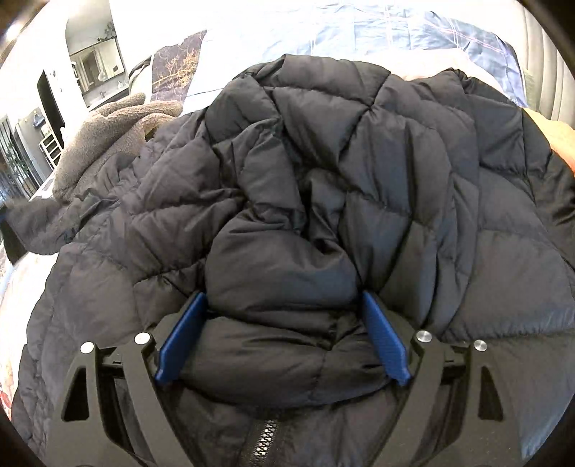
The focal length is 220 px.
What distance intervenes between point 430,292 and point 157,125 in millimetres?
404

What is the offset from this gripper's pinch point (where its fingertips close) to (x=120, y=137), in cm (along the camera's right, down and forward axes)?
(-27.4, -19.6, 13.5)

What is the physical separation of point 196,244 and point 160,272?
0.029m

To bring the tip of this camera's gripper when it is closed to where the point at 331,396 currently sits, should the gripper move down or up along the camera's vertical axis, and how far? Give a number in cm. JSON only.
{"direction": "down", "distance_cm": 3.3}

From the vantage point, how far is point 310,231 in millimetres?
109

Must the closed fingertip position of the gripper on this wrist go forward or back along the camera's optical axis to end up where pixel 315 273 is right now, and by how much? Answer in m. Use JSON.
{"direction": "back", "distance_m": 0.034}

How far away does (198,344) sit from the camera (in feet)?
0.288

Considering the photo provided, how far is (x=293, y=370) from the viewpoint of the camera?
0.080 metres

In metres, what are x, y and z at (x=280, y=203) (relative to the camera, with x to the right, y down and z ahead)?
(-0.003, -0.014, 0.103)

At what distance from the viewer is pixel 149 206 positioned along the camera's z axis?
0.121 meters

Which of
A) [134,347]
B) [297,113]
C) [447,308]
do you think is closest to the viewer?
[134,347]

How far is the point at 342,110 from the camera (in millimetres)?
102

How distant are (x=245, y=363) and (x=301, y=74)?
163 millimetres

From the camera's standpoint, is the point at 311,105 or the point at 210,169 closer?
the point at 311,105

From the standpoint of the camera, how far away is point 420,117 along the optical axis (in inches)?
3.77

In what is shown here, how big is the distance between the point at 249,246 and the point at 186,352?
0.185 feet

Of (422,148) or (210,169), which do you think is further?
(210,169)

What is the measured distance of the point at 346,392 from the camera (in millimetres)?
75

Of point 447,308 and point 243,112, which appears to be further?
point 243,112

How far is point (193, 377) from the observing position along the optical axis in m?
0.077

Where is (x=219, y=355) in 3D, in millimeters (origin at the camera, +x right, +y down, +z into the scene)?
(-29, 53, 83)

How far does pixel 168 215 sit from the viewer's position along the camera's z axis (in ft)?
0.380

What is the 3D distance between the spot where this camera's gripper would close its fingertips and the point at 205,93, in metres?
0.960

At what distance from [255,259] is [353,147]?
0.072 m

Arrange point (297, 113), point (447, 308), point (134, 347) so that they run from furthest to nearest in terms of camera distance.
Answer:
point (297, 113), point (447, 308), point (134, 347)

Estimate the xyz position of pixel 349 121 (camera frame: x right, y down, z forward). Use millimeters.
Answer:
(32, -58, 101)
